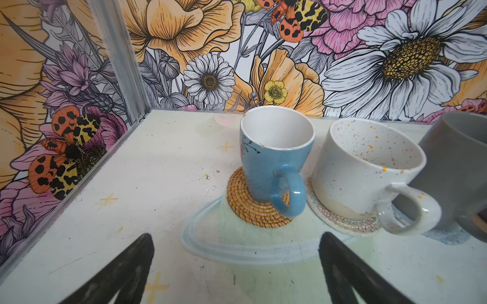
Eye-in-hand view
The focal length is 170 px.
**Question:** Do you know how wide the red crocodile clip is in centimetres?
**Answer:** Can't see any red crocodile clip

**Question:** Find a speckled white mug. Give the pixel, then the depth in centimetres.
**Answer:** (x=369, y=171), 16.4 cm

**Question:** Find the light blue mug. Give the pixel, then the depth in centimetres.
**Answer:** (x=274, y=157), 16.5 cm

